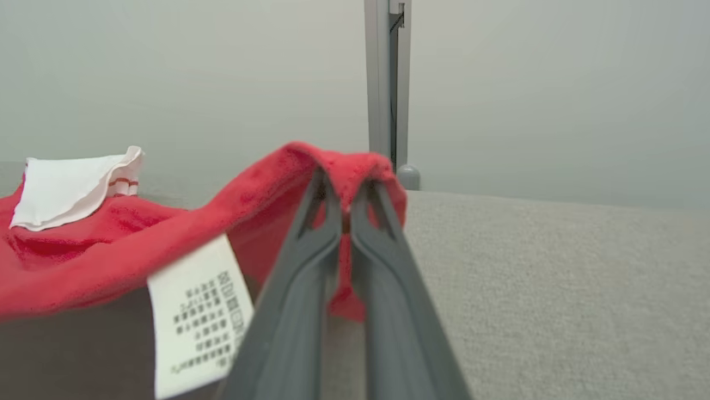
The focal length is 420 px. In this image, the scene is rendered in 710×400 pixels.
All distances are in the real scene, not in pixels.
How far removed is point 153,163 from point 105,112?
0.439ft

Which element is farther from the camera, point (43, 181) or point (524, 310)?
point (43, 181)

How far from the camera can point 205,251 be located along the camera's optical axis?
117 millimetres

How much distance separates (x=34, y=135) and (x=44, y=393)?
0.862 metres

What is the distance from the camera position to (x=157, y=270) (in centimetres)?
12.1

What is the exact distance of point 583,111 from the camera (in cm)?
58.4

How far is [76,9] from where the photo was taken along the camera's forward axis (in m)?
0.689

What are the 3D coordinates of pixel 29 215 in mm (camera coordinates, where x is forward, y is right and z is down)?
(347, -273, 13)

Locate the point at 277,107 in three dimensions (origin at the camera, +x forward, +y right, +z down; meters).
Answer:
(0.696, -0.132, -0.158)

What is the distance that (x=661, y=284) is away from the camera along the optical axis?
0.290 m

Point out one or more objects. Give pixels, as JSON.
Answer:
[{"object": "white care label", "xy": [198, 316]}]

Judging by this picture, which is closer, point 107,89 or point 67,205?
point 67,205

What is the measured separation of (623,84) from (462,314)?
47.0 centimetres

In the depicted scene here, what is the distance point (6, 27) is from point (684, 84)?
3.736 ft

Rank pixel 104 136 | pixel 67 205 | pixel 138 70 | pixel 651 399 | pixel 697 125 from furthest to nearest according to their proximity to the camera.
pixel 104 136, pixel 138 70, pixel 697 125, pixel 67 205, pixel 651 399

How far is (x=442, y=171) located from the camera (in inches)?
27.17

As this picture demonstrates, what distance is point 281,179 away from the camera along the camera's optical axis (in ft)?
0.372

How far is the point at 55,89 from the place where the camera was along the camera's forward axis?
79.3 cm
